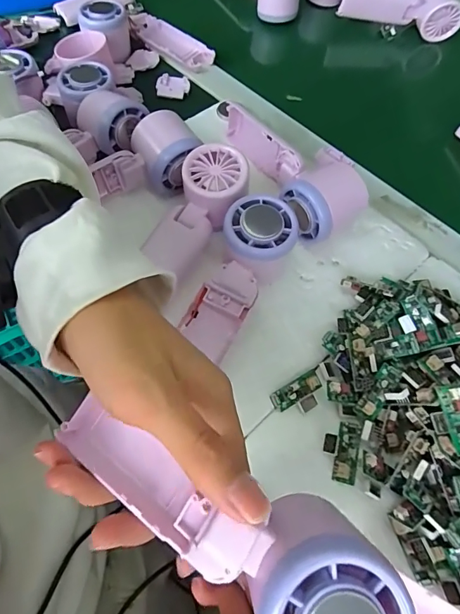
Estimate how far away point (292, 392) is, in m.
0.291
